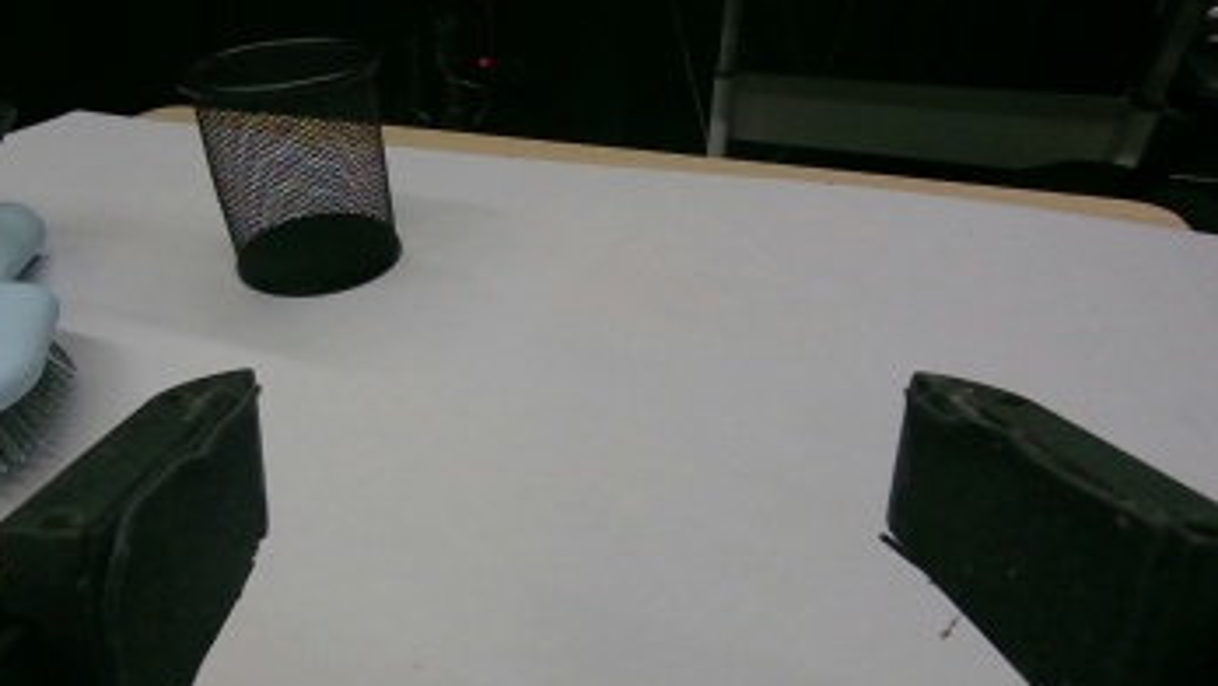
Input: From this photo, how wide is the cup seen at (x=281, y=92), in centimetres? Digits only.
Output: 7.4
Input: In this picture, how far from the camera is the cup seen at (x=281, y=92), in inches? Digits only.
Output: 12.0
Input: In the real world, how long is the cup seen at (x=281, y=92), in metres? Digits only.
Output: 0.124
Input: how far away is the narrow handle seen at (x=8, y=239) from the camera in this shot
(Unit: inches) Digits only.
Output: 15.2
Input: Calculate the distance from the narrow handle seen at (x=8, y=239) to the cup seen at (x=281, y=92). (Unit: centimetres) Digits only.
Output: 18.9
